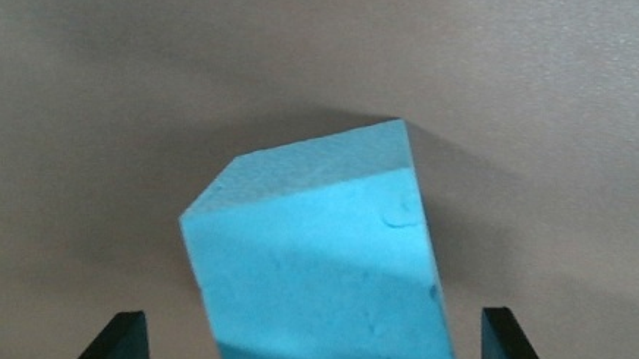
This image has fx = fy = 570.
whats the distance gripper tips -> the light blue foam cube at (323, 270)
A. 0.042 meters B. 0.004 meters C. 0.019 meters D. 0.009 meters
A. 0.042 meters
